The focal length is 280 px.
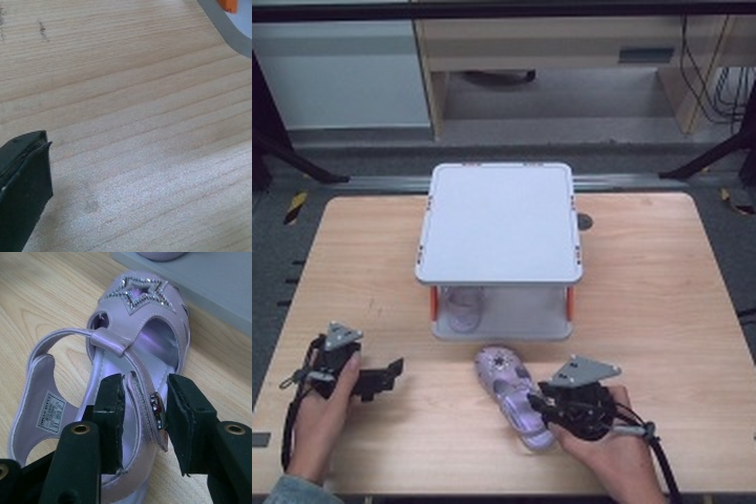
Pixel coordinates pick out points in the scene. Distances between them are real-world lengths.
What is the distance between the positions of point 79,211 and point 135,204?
0.073 feet

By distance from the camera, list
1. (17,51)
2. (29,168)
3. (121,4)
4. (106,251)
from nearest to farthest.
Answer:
(29,168)
(106,251)
(17,51)
(121,4)

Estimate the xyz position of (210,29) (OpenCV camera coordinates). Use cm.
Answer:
(5.1, -5.8, 16.7)

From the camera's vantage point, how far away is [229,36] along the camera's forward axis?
160 mm

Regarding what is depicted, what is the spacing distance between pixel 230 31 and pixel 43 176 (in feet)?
0.43

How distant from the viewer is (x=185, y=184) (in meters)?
0.12

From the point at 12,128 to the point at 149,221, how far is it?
0.07m

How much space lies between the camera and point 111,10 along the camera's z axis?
0.550 feet

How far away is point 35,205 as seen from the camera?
0.272 ft

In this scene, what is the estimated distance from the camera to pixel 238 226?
112 mm

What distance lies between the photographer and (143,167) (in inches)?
4.79

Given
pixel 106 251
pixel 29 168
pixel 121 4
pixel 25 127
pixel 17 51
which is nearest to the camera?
pixel 29 168

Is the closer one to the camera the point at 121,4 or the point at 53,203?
the point at 53,203

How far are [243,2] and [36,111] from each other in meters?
0.14

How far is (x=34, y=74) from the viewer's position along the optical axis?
141mm

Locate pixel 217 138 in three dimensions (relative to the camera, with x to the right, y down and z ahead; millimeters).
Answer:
(44, 6, 131)

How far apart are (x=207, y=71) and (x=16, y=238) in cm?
12.2

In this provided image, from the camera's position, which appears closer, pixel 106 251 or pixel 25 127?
pixel 106 251

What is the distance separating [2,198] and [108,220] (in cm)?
5.4

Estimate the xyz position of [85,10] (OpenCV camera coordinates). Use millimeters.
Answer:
(-23, -68, 166)

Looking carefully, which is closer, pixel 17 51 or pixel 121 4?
pixel 17 51

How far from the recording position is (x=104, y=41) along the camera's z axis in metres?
0.15

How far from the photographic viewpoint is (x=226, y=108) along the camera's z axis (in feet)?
0.46
